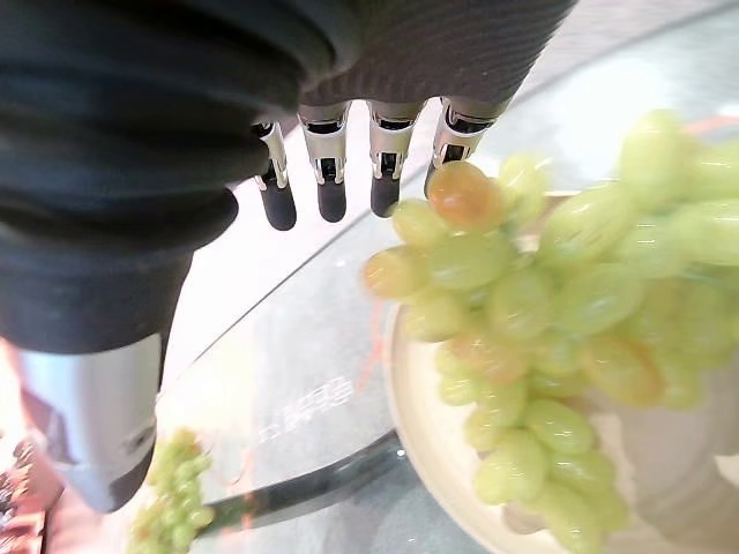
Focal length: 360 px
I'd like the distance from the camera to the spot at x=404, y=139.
It's about 5.8 in away.
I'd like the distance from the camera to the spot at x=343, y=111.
It's about 4.8 in away.
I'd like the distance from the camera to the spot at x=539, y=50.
It's about 3.1 in away.
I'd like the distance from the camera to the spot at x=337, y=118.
It's about 4.9 in away.
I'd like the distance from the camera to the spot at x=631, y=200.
It's about 4.2 in away.
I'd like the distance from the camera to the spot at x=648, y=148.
It's about 3.9 in away.
